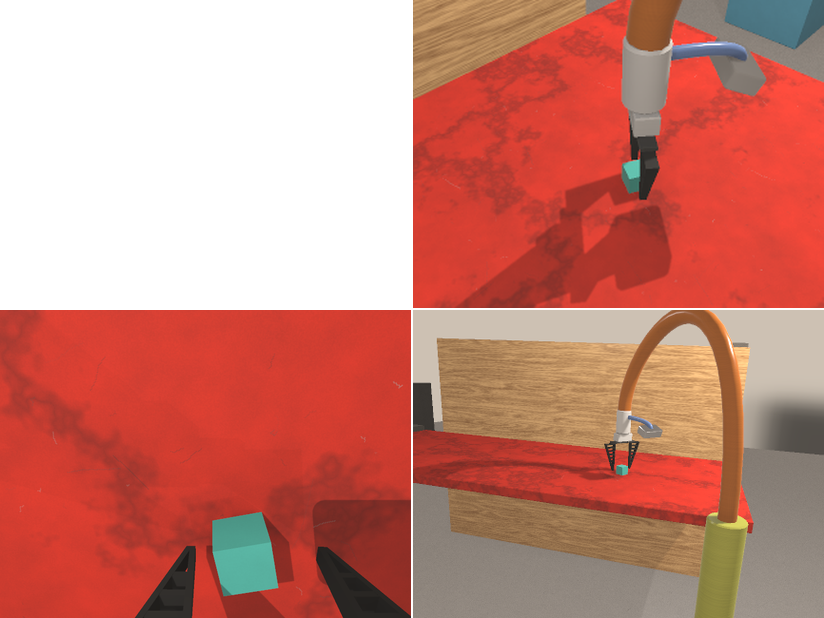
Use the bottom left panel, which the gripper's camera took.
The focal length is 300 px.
* **depth at the block at (243,555):** 14.6 centimeters
* **the surface at (367,354) distance from viewpoint:** 13.9 centimeters
* **the surface at (287,444) camera depth:** 15.5 centimeters
* **the surface at (299,479)/the surface at (212,316) farther from lens:** The surface at (299,479)
* **depth of the surface at (251,522):** 16.1 centimeters
* **dist the surface at (259,377) to the block at (243,555):** 8.5 centimeters
